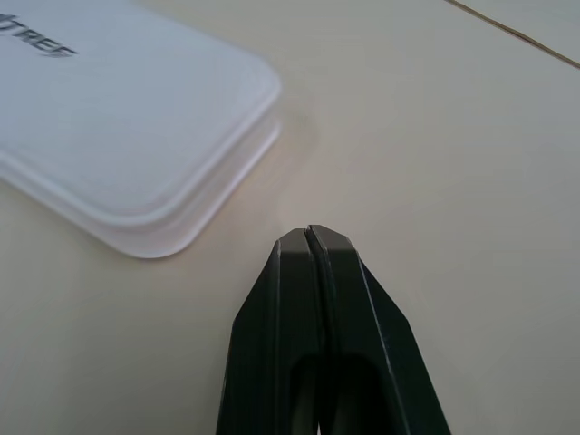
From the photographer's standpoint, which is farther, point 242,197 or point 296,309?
point 242,197

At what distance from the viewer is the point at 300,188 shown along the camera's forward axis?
0.123 metres

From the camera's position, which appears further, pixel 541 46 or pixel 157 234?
pixel 541 46

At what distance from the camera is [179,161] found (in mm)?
99

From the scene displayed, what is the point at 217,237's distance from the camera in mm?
109

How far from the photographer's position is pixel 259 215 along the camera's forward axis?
0.378 ft

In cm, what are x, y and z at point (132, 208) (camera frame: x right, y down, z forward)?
(-3.9, -0.2, 9.1)

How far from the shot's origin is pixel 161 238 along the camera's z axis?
3.96 inches

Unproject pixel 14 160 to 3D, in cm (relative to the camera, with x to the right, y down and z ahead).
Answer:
(-7.4, -1.5, 9.6)

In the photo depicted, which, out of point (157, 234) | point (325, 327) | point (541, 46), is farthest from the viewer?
point (541, 46)

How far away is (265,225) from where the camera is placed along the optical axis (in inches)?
4.47

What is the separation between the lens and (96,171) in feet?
0.308

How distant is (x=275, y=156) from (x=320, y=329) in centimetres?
8.1

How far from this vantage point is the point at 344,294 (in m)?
0.063

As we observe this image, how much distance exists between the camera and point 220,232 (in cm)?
11.0

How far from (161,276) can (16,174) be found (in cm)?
4.9

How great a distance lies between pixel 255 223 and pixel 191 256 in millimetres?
22

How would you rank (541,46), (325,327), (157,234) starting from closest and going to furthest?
(325,327) → (157,234) → (541,46)

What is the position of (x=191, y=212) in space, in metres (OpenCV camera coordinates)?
(-0.027, -0.001, 0.104)

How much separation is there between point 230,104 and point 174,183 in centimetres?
3.4

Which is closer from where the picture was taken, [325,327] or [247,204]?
[325,327]

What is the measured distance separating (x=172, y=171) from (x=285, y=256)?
0.146 ft

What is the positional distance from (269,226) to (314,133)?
4.4 cm
